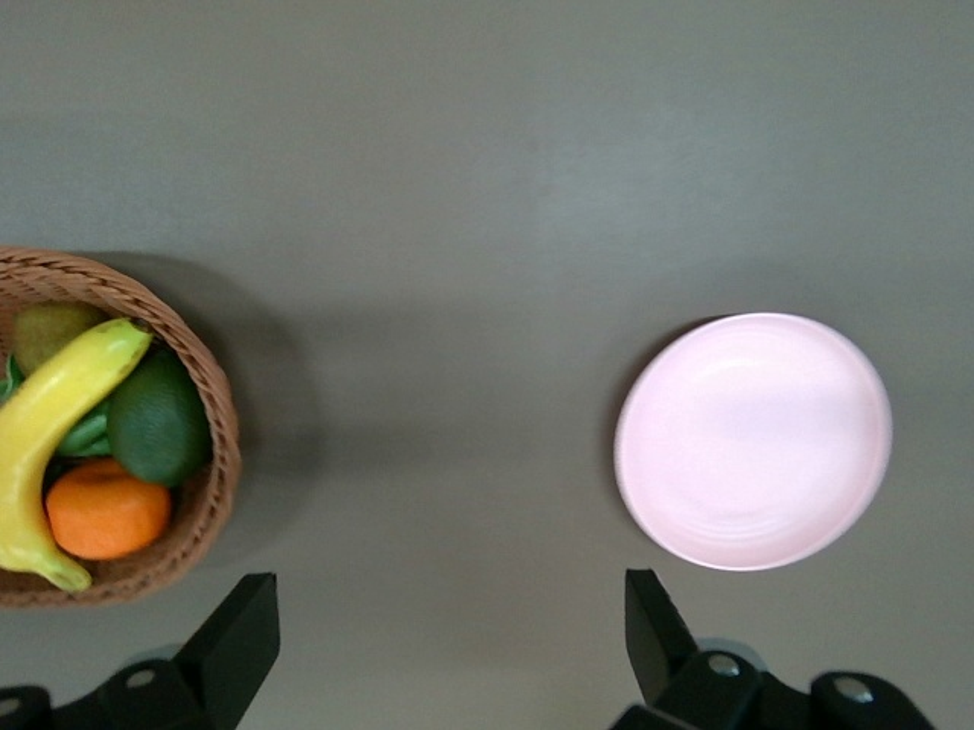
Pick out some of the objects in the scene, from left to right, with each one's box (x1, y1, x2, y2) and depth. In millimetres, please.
1. brown wicker basket: [0, 246, 240, 608], 367 mm
2. yellow banana: [0, 318, 152, 592], 353 mm
3. green vegetable: [0, 354, 111, 458], 390 mm
4. orange fruit: [46, 458, 172, 560], 382 mm
5. pink plate: [615, 313, 892, 570], 443 mm

